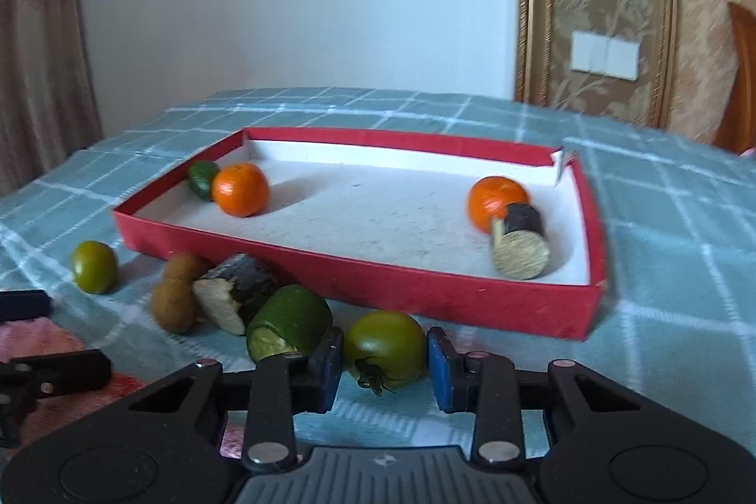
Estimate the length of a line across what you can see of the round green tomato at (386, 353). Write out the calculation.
Real size ≈ 2.9 cm
Endpoints: (367, 314), (402, 385)
Apparent size = √((402 - 367)² + (385 - 314)²) = 79 px
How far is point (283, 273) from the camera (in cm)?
20.4
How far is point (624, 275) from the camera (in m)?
0.221
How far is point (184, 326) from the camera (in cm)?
17.9
